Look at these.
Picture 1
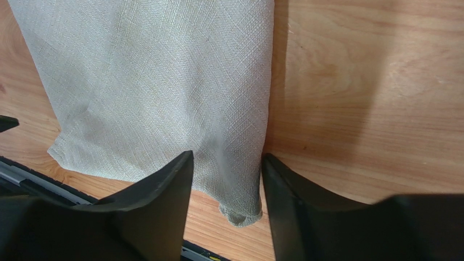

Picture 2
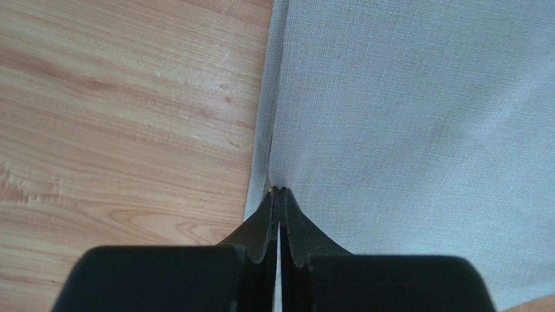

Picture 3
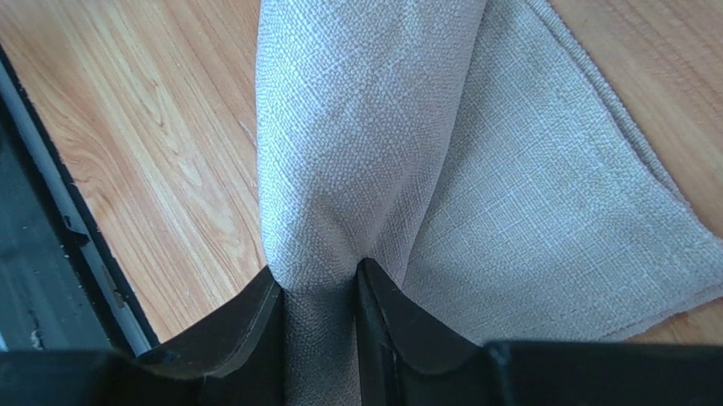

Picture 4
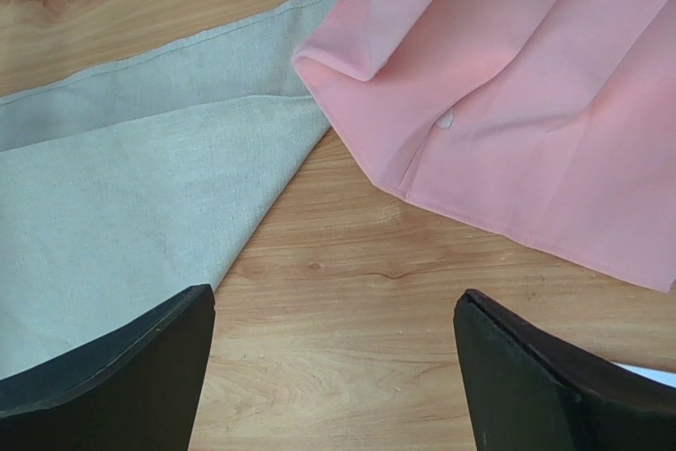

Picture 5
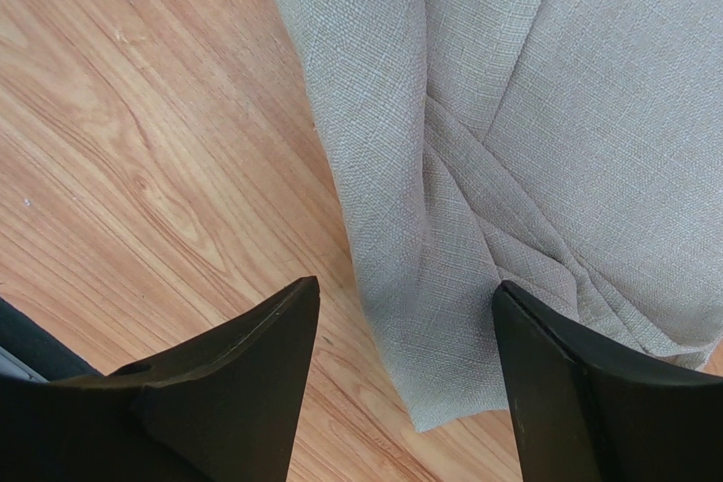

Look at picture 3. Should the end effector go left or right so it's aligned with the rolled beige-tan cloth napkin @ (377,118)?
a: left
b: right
b
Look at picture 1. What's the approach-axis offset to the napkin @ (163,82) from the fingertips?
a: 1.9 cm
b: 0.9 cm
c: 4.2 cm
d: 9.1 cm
c
